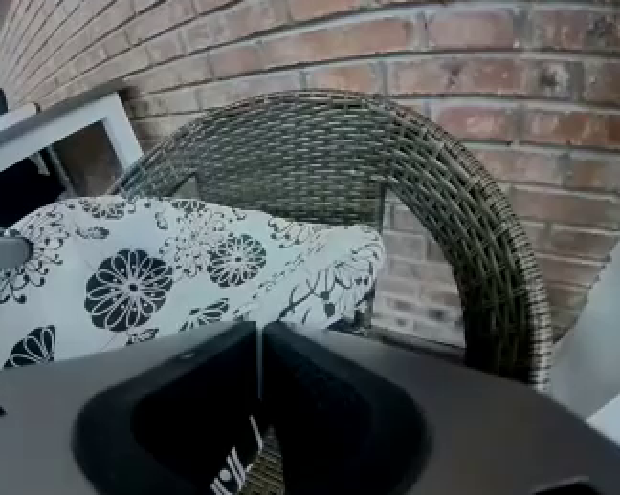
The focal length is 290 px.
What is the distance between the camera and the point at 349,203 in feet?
1.14

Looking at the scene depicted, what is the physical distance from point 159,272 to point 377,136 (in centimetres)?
25.8

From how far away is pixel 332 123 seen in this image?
31.7 centimetres

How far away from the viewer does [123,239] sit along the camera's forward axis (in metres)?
0.26

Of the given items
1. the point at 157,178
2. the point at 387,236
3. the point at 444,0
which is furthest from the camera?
the point at 387,236

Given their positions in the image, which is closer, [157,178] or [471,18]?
[471,18]

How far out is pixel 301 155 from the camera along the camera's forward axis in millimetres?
354

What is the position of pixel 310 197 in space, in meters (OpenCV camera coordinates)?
(0.002, -0.064, 0.372)

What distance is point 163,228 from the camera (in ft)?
0.91

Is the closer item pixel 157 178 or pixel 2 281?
pixel 2 281

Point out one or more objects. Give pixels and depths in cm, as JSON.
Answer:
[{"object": "cushion", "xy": [155, 266], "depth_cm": 25.6}, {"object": "chair", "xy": [462, 209], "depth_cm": 22.9}]

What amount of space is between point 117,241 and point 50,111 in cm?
47.0

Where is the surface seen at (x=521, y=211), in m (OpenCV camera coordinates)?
(0.310, -0.040, 0.388)

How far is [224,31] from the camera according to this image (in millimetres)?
379

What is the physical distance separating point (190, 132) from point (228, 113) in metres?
0.07

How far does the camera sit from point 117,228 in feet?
0.86

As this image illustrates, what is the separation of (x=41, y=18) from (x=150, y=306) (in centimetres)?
119.4

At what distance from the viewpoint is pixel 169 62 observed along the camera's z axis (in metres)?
0.47
